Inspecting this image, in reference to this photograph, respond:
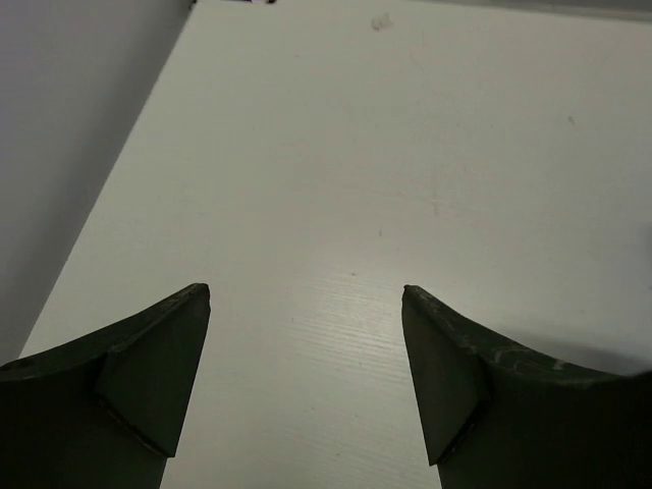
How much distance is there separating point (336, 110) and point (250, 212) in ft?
0.54

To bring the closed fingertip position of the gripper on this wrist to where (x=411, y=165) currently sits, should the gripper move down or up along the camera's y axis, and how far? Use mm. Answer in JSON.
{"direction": "up", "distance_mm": 108}

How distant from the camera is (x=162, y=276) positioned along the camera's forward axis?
1.358 ft

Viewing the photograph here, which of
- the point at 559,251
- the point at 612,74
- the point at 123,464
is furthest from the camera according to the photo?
the point at 612,74

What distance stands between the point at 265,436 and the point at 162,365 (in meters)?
0.28

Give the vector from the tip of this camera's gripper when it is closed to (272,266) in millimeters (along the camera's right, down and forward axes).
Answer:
(-41, 2, 258)

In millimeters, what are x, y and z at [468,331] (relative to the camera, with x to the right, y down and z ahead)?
(36, 20, 96)

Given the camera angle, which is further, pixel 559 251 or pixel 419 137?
pixel 419 137

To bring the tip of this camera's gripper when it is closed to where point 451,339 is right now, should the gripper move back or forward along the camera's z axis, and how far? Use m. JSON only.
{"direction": "back", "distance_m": 0.058}

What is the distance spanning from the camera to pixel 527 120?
45.1 cm

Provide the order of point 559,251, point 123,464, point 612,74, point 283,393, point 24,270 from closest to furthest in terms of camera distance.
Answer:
point 123,464
point 283,393
point 559,251
point 24,270
point 612,74

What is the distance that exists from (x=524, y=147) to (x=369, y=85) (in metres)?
0.19

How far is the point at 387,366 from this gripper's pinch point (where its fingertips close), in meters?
0.24

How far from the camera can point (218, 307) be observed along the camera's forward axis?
395 mm

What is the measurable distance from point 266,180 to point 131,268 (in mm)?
172

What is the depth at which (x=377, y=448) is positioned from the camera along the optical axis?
33.7cm

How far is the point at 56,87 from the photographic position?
42.9cm

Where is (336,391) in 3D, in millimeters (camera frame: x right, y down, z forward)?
(16, 128, 357)

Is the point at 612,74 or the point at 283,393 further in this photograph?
the point at 612,74

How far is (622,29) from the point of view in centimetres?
49.1

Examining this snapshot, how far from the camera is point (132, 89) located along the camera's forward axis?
1.738ft

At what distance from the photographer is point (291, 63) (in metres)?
0.51

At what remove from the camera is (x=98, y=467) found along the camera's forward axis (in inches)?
3.10

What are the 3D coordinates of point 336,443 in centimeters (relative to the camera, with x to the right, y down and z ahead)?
(1.6, 16.7, 34.1)

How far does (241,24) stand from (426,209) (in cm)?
37.1

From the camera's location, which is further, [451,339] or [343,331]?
[343,331]

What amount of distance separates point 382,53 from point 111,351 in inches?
20.39
